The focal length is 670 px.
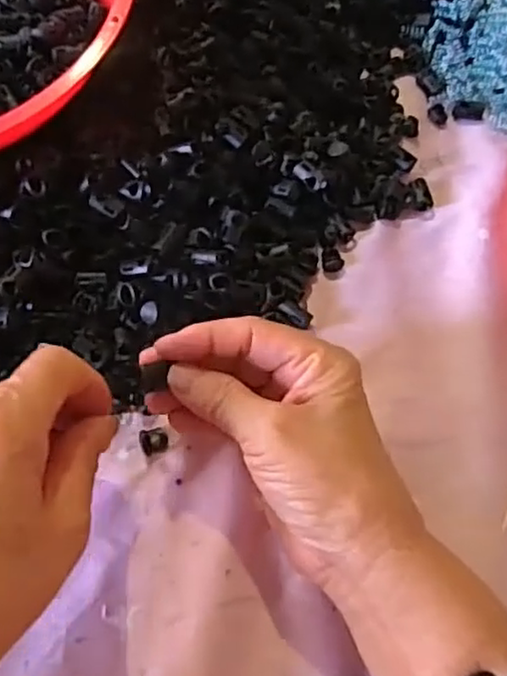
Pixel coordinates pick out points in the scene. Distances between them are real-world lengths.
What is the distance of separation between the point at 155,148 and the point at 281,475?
0.653 feet

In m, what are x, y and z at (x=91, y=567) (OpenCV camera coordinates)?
(-0.076, 0.106, 0.325)

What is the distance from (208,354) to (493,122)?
294 mm

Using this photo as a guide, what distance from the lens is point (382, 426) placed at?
1.228 ft

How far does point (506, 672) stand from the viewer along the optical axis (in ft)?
0.881

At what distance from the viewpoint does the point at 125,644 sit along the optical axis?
1.035 feet

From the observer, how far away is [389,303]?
1.308 ft

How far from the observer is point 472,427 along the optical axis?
371mm

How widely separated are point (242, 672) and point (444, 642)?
9.3 cm

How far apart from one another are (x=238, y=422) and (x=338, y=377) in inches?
1.90

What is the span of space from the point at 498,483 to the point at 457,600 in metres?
0.102

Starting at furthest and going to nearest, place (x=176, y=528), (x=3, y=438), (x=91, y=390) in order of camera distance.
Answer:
1. (x=176, y=528)
2. (x=91, y=390)
3. (x=3, y=438)

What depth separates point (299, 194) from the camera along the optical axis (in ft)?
1.332

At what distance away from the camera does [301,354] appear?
30.4cm

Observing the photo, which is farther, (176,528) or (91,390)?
(176,528)

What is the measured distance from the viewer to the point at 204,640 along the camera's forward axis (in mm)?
316

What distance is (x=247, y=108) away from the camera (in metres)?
0.394

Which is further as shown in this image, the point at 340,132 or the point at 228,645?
the point at 340,132

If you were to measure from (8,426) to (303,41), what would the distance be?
33.3 cm

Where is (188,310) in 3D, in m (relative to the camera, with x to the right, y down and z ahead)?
(-0.036, -0.016, 0.368)

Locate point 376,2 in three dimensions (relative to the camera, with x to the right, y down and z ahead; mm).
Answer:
(93, -254, 489)

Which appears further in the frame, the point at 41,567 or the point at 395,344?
the point at 395,344

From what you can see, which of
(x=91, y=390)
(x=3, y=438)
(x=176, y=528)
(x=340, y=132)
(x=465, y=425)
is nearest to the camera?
(x=3, y=438)
